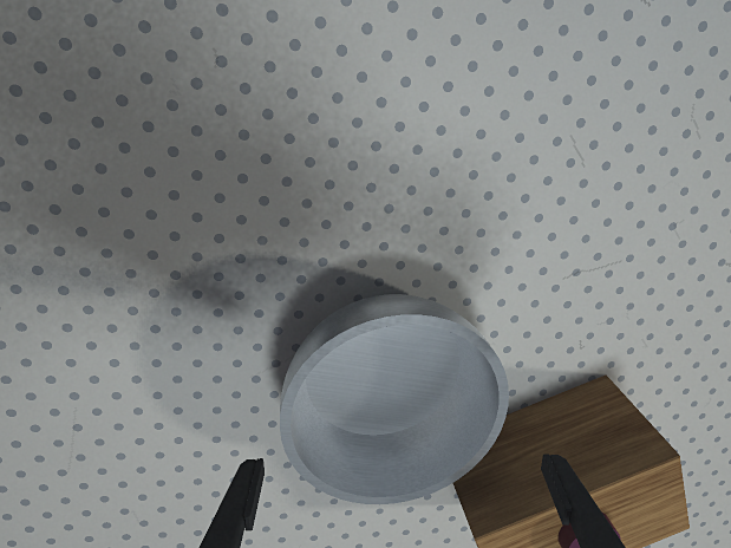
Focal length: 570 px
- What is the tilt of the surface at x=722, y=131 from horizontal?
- roughly 0 degrees
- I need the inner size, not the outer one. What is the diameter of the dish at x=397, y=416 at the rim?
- roughly 7 cm
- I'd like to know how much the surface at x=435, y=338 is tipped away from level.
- roughly 0 degrees
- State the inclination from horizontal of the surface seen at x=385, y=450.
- roughly 67 degrees
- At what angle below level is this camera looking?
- roughly 63 degrees
